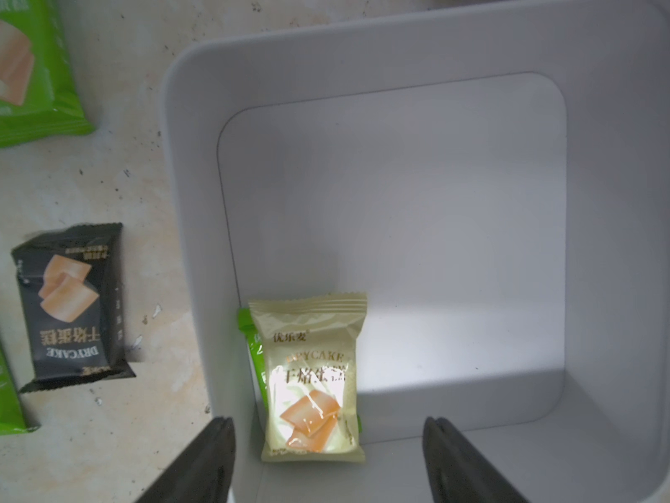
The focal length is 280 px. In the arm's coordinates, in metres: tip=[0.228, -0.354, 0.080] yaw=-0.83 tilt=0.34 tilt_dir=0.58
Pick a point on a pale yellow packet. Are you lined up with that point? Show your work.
Pale yellow packet: pixel (310, 330)
Going straight down, the gripper lands at: (312, 371)
Gap right in the picture ≈ -0.001 m
Gap up in the picture ≈ 0.018 m
Picture right, in the arm's axes = (cos(yaw), sin(yaw)) = (cos(-0.83), sin(-0.83)) = (0.675, -0.738)
Picture up, in the arm's axes = (-sin(yaw), cos(yaw)) = (0.738, 0.675)
Move = gap right * picture right + gap up * picture up = -0.001 * (0.675, -0.738) + 0.018 * (0.738, 0.675) = (0.013, 0.013) m
Target = tip + move = (0.228, -0.354) + (0.013, 0.013) = (0.241, -0.341) m
Length of the move = sqrt(0.013^2 + 0.013^2) = 0.018 m
Lined up (within 0.02 m)? 0.018 < 0.02, so yes
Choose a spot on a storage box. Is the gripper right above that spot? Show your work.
Storage box: pixel (455, 161)
Going straight down, the gripper lands at: (312, 371)
Gap right in the picture ≈ 0.075 m
Gap up in the picture ≈ 0.090 m
Picture right, in the arm's axes = (cos(yaw), sin(yaw)) = (cos(-0.83), sin(-0.83)) = (0.675, -0.738)
Picture up, in the arm's axes = (-sin(yaw), cos(yaw)) = (0.738, 0.675)
Move = gap right * picture right + gap up * picture up = 0.075 * (0.675, -0.738) + 0.090 * (0.738, 0.675) = (0.117, 0.005) m
Target = tip + move = (0.228, -0.354) + (0.117, 0.005) = (0.345, -0.349) m
Length of the move = sqrt(0.117^2 + 0.005^2) = 0.117 m
Lined up (within 0.02 m)? 0.117 >= 0.02, so no
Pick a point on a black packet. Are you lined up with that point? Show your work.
Black packet: pixel (67, 263)
Going straight down, the gripper lands at: (312, 371)
Gap right in the picture ≈ -0.122 m
Gap up in the picture ≈ 0.043 m
Picture right, in the arm's axes = (cos(yaw), sin(yaw)) = (cos(-0.83), sin(-0.83)) = (0.675, -0.738)
Picture up, in the arm's axes = (-sin(yaw), cos(yaw)) = (0.738, 0.675)
Move = gap right * picture right + gap up * picture up = -0.122 * (0.675, -0.738) + 0.043 * (0.738, 0.675) = (-0.051, 0.119) m
Target = tip + move = (0.228, -0.354) + (-0.051, 0.119) = (0.177, -0.235) m
Length of the move = sqrt((-0.051)^2 + 0.119^2) = 0.129 m
Lined up (within 0.02 m)? 0.129 >= 0.02, so no
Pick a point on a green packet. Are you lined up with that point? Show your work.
Green packet: pixel (8, 34)
Going straight down, the gripper lands at: (312, 371)
Gap right in the picture ≈ -0.134 m
Gap up in the picture ≈ 0.141 m
Picture right, in the arm's axes = (cos(yaw), sin(yaw)) = (cos(-0.83), sin(-0.83)) = (0.675, -0.738)
Picture up, in the arm's axes = (-sin(yaw), cos(yaw)) = (0.738, 0.675)
Move = gap right * picture right + gap up * picture up = -0.134 * (0.675, -0.738) + 0.141 * (0.738, 0.675) = (0.014, 0.194) m
Target = tip + move = (0.228, -0.354) + (0.014, 0.194) = (0.242, -0.160) m
Length of the move = sqrt(0.014^2 + 0.194^2) = 0.195 m
Lined up (within 0.02 m)? 0.195 >= 0.02, so no
